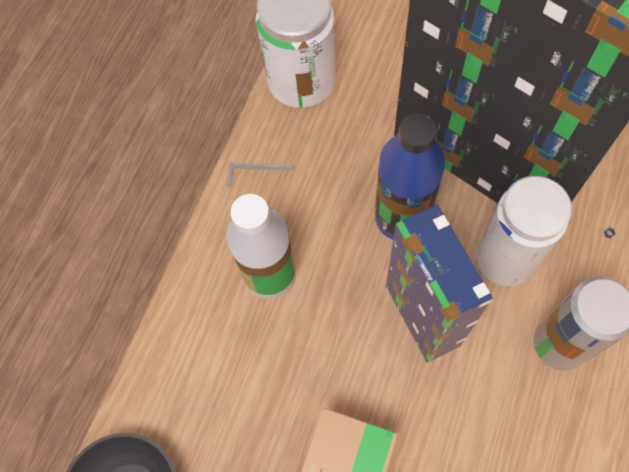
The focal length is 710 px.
Please compute the straight-line distance between the bottle seen at (260, 247) and the can seen at (586, 324).
A) 27 centimetres B) 14 centimetres
A
Could you work out the distance between the surface at (280, 265) and the jar seen at (523, 230)?
A) 46 centimetres B) 5 centimetres C) 21 centimetres D) 10 centimetres
C
what is distance of the surface at (158, 448) to the camera
A) 273 centimetres B) 131 centimetres C) 63 centimetres
C
How far is the jar seen at (523, 230) from me, looking through this camera?
A) 58 centimetres B) 39 centimetres C) 87 centimetres
A
From where this photo was taken, how far away is the surface at (280, 265)?
A) 34 centimetres B) 64 centimetres C) 121 centimetres D) 18 centimetres
B
Could you check if the bottle seen at (260, 247) is closer to the camera than 26 centimetres?
A) No B) Yes
A
What depth would a depth sensor at the camera report for the can seen at (586, 324)?
A) 56 centimetres B) 34 centimetres
A
